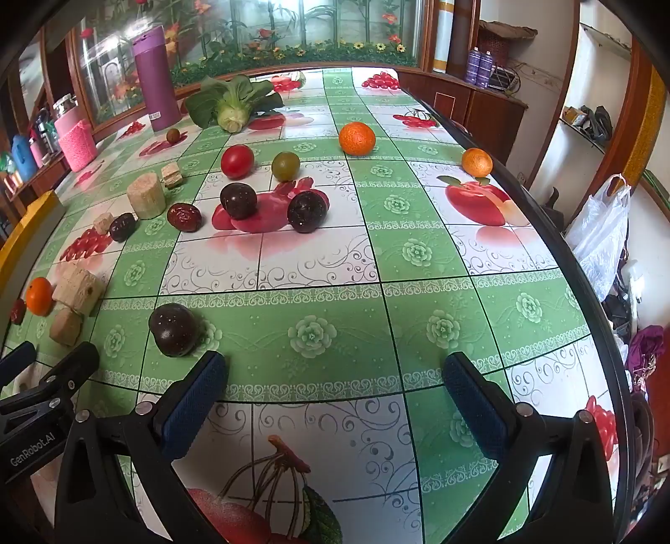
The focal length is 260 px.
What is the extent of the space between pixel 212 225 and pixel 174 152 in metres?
0.20

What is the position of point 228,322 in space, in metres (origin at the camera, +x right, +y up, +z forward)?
(-0.054, -0.022, 0.125)

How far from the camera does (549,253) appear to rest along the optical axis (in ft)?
0.51

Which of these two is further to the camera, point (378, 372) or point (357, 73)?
point (357, 73)

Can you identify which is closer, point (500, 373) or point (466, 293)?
point (500, 373)

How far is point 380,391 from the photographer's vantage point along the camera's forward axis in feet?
0.34

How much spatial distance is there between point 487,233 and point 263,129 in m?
0.28

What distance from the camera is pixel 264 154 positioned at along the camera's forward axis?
0.767ft

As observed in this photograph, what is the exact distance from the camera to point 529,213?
18.0 centimetres

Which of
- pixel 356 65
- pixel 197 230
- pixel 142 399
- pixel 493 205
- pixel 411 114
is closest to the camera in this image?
pixel 142 399

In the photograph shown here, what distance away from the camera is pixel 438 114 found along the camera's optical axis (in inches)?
12.42

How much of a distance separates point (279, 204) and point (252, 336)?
0.339ft

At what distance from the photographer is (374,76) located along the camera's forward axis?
395mm

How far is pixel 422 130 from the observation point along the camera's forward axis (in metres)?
0.28

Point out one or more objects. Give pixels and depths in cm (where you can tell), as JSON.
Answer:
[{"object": "plastic bag", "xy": [603, 234]}, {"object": "tomato", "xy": [236, 160], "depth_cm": 19.0}]

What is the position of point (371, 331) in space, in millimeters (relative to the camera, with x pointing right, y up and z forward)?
(19, -25, 122)

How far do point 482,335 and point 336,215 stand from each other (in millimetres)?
120

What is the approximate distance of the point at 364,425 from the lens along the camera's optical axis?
9.4 cm
